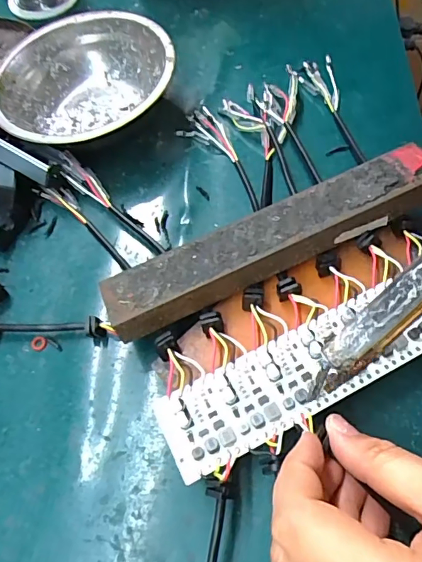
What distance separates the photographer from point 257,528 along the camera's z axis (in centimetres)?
20.8

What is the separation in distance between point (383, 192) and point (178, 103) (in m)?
0.188

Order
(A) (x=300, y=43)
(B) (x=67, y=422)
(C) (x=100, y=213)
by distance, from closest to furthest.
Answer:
(B) (x=67, y=422), (C) (x=100, y=213), (A) (x=300, y=43)

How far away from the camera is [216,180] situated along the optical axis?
30.9cm

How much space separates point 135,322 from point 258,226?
81 millimetres

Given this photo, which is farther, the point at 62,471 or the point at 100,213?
the point at 100,213

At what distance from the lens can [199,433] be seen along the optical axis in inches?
8.33

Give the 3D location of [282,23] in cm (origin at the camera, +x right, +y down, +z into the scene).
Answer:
(6.0, -21.5, 38.4)

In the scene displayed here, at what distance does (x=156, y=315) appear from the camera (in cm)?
23.1

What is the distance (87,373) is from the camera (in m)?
0.256

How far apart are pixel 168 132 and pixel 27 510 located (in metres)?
0.250

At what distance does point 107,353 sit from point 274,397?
99mm

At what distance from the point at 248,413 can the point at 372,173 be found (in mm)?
143

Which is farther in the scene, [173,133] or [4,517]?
[173,133]

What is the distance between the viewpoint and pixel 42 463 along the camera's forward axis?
236 millimetres

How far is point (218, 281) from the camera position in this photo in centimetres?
23.2

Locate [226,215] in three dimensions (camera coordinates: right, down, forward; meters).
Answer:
(0.010, -0.042, 0.297)

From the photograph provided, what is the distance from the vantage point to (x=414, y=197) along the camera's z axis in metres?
0.240

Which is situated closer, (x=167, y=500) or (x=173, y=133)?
(x=167, y=500)

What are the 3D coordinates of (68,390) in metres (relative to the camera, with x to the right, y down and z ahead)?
(-0.077, 0.059, 0.253)

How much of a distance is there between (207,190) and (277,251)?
0.094 meters

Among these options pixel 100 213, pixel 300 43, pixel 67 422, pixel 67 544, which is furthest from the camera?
pixel 300 43

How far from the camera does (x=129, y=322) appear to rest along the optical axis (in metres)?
0.228
